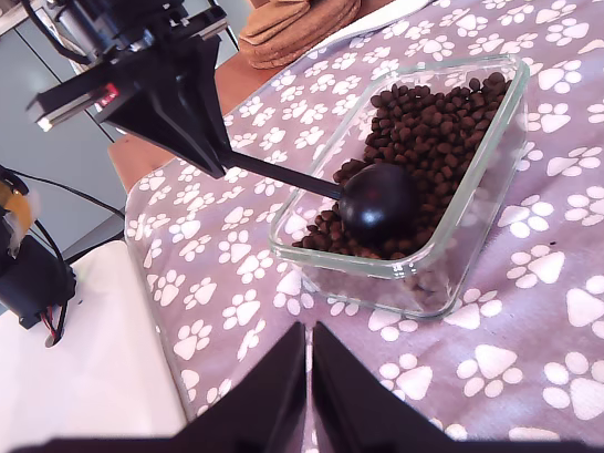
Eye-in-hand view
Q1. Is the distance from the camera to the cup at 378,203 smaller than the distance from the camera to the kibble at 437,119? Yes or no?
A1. yes

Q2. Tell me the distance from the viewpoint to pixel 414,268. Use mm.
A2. 249

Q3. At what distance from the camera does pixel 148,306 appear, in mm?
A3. 430

